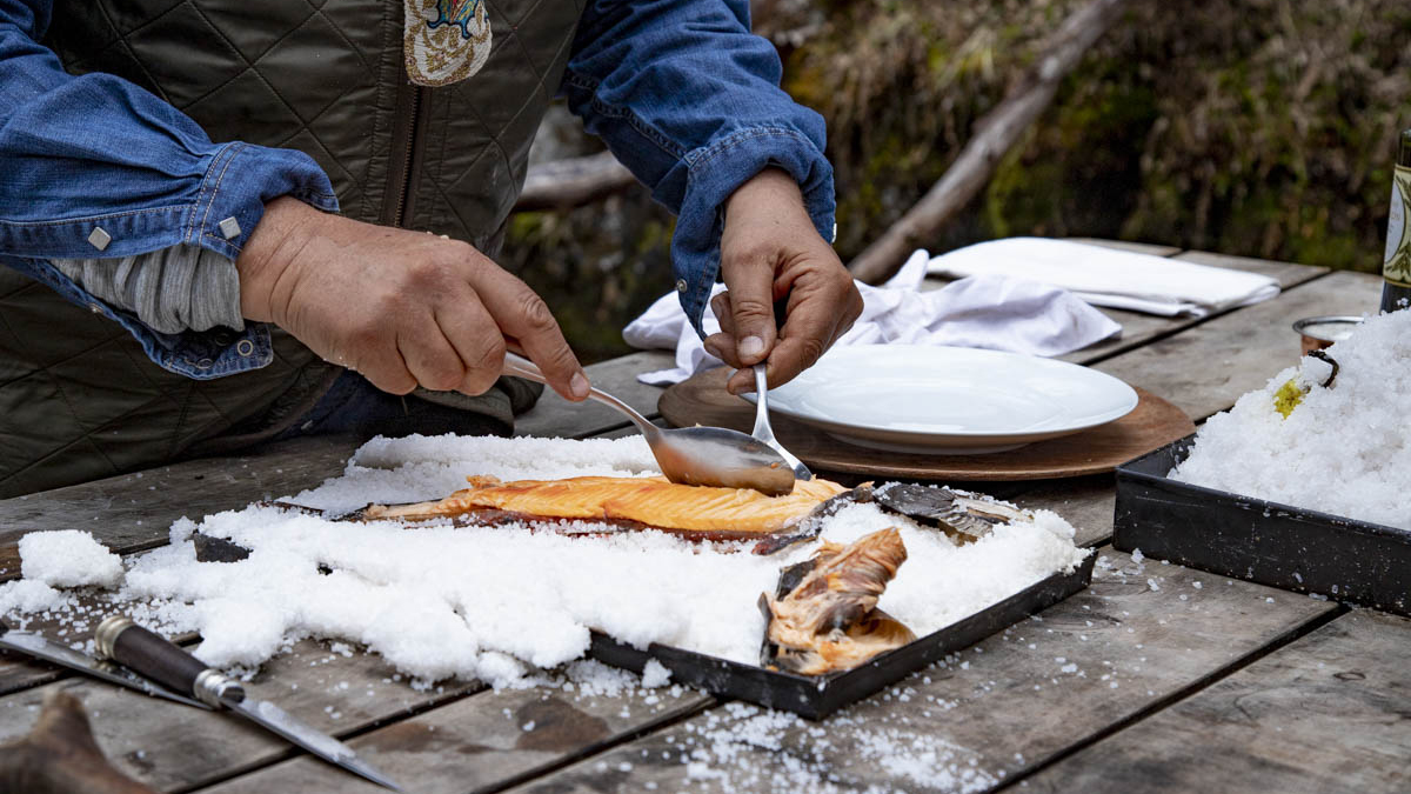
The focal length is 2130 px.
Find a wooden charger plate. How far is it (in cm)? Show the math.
Position in the image: (1000, 465)
Opposite edges: (656, 406), (1194, 431)
Span in pixels = sqrt((1194 - 656)^2 + (431 - 406)^2) = 539 px
True span: about 36.0 cm
Depth = focal length * true span / span in pixels = 2130 * 36.0 / 539 = 142.3 cm
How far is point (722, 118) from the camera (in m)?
1.533
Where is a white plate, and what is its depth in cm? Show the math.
Position in the image: (947, 399)
Opposite edges: (749, 395), (1136, 401)
Span in pixels = sqrt((1136 - 749)^2 + (401 - 395)^2) = 387 px
True span: about 27.1 cm
Depth = focal length * true span / span in pixels = 2130 * 27.1 / 387 = 149.2 cm
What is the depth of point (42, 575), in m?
1.163
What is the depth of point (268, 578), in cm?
115.7
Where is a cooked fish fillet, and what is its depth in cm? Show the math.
Position in the image: (629, 501)
Opposite edges: (372, 506), (846, 489)
Span in pixels = sqrt((846 - 372)^2 + (506 - 489)^2) = 474 px
True span: about 27.5 cm
Depth = focal length * true span / span in pixels = 2130 * 27.5 / 474 = 123.6 cm
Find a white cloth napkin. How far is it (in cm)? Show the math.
Position in the image: (910, 318)
Opposite edges: (622, 335), (1114, 322)
Span in pixels = sqrt((1114 - 622)^2 + (335 - 322)^2) = 492 px
True span: about 41.5 cm
Depth = focal length * true span / span in pixels = 2130 * 41.5 / 492 = 179.7 cm
